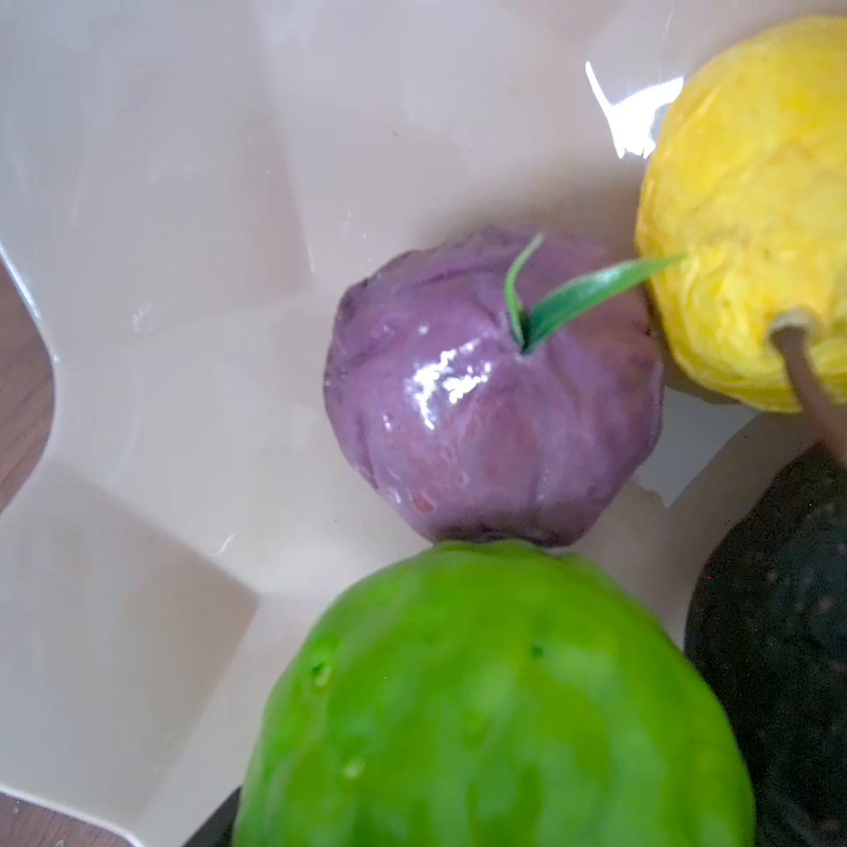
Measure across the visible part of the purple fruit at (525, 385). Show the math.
Real span ≈ 5.5 cm
Opposite edges: (325, 377), (662, 392)
Span in pixels = sqrt((662 - 325)^2 + (392 - 377)^2) = 337 px
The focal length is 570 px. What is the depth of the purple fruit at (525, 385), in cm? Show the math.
Distance = focal length * real span / span in pixels = 570 * 5.5 / 337 = 9.3 cm
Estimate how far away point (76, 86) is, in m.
0.099
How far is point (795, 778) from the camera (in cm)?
8.1
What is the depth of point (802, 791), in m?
0.081
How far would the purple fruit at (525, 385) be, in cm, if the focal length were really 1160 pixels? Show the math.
Distance = focal length * real span / span in pixels = 1160 * 5.5 / 337 = 18.9 cm
